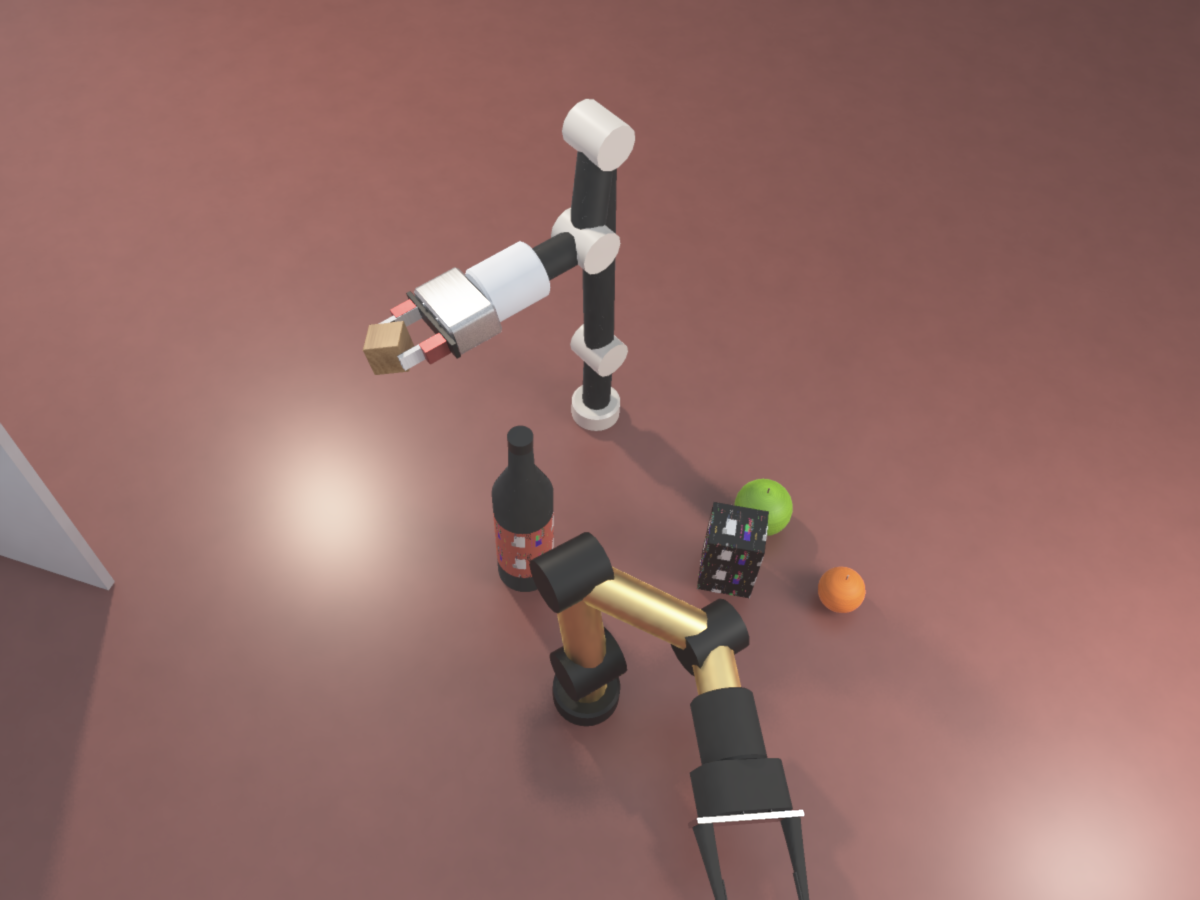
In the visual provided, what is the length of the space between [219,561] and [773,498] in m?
0.760

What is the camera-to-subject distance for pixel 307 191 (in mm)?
1826

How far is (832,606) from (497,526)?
45.6cm

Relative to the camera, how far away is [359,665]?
1294mm

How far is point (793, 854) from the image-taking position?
1.054m

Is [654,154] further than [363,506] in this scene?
Yes

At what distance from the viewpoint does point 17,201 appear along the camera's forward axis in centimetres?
178.1

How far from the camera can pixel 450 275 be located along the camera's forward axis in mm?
1150

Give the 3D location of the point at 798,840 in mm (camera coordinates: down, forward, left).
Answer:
(410, 1061, -208)

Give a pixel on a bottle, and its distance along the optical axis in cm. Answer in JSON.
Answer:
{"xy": [521, 512], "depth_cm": 121.1}

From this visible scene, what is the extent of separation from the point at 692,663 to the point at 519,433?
325 mm

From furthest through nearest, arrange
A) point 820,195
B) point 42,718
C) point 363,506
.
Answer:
point 820,195, point 363,506, point 42,718

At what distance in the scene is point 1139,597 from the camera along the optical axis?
1.397m

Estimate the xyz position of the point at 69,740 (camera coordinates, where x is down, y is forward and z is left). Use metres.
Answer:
(0.352, 1.223, 0.642)

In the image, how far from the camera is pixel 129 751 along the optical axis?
1.218 m

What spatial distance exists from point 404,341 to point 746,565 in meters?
0.523

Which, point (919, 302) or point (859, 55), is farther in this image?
point (859, 55)

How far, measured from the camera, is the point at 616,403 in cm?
151.9
